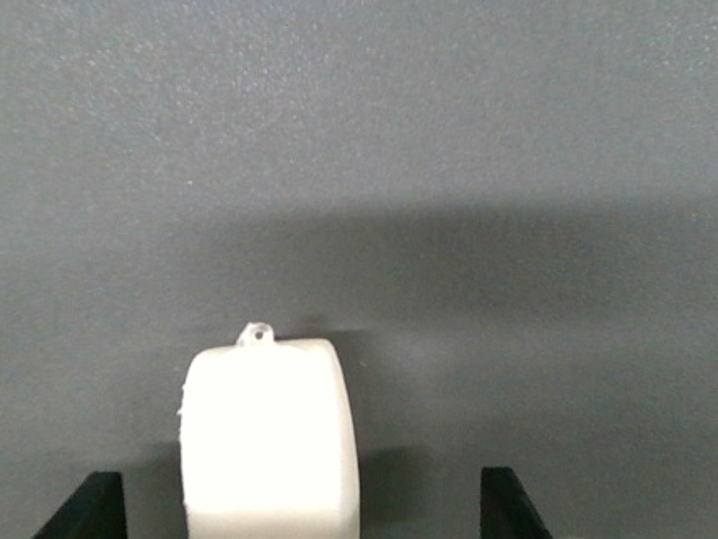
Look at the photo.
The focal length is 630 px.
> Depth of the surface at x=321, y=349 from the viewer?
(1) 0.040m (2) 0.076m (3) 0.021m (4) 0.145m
4
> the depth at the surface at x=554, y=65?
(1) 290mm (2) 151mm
2
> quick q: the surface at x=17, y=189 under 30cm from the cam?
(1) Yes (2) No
1
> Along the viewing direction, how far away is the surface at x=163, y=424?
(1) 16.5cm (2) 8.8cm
1
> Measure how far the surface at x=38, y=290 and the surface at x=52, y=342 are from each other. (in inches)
0.6in.
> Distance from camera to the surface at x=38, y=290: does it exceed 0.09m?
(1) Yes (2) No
1
